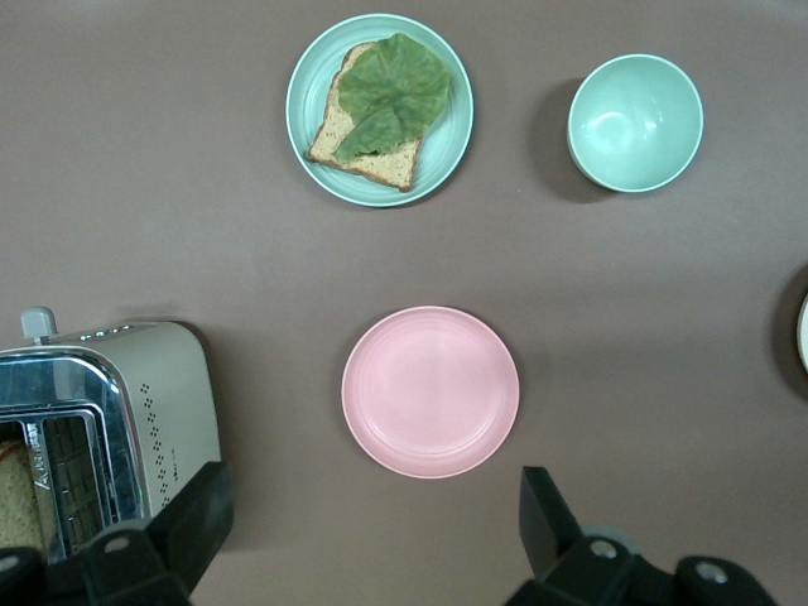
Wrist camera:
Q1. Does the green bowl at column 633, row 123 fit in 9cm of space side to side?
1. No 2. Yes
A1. 1

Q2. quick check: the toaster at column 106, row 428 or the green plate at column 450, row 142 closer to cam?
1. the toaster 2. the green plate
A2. 1

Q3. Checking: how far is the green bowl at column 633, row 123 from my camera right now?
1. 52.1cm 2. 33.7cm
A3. 1

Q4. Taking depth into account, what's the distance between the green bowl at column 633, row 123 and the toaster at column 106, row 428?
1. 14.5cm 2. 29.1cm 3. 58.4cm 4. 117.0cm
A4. 3

